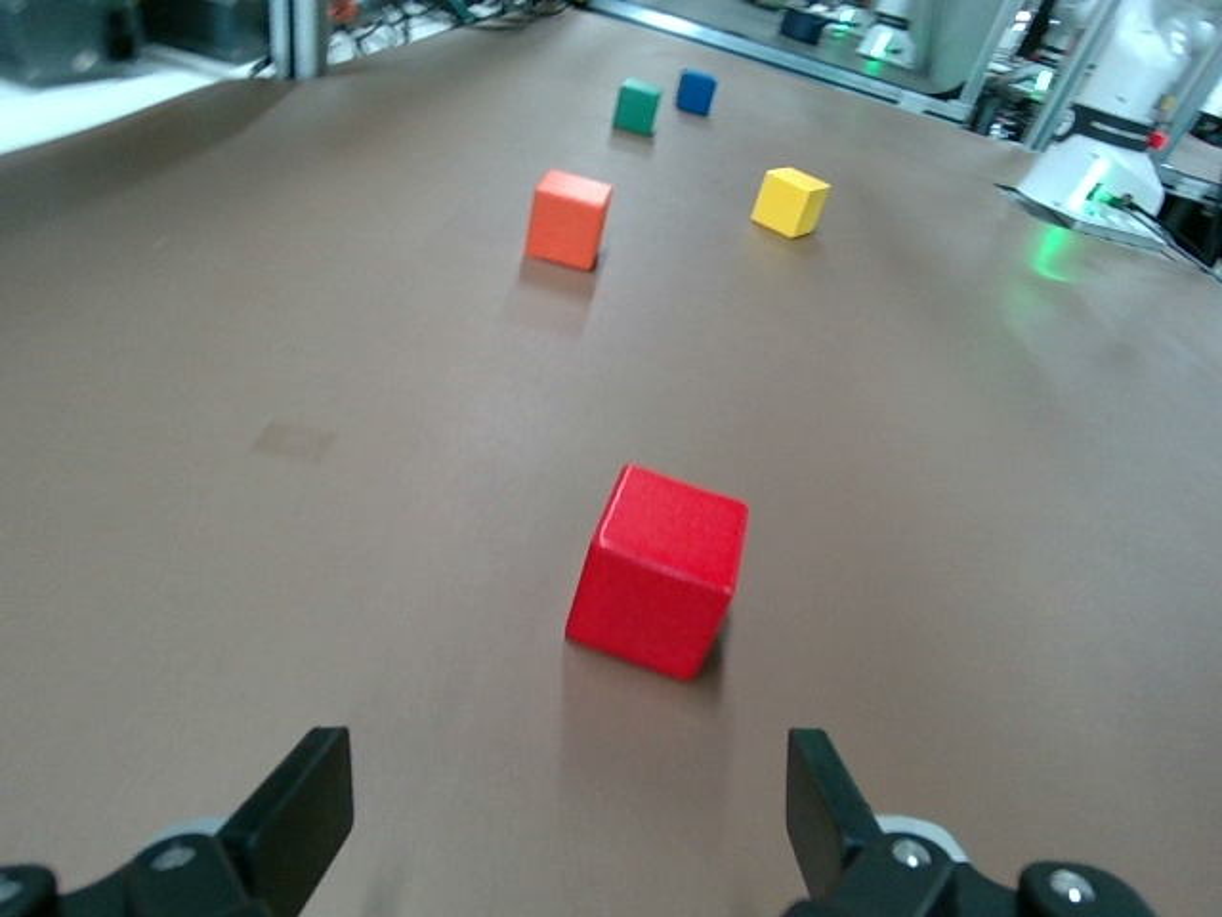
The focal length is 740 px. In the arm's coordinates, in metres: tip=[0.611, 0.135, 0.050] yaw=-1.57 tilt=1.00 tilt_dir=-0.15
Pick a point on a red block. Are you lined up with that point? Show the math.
Red block: pixel (657, 572)
Where the gripper would land if lowered straight down: (532, 868)
Offset right in the picture ≈ 0.030 m
Offset up in the picture ≈ 0.078 m
Picture right, in the arm's axes = (cos(yaw), sin(yaw)) = (cos(-1.57), sin(-1.57)) = (0.001, -1.000)
Picture up, in the arm's axes = (-sin(yaw), cos(yaw)) = (1.000, 0.001)
Move = offset right · picture right + offset up · picture up = 0.030 · (0.001, -1.000) + 0.078 · (1.000, 0.001) = (0.078, -0.030) m
Target = tip + move = (0.611, 0.135) + (0.078, -0.030) = (0.689, 0.105) m
Distance to move = √(0.078² + (-0.030)²) = 0.084 m
Lined up (within 0.02 m)? 0.084 ≥ 0.02, so no
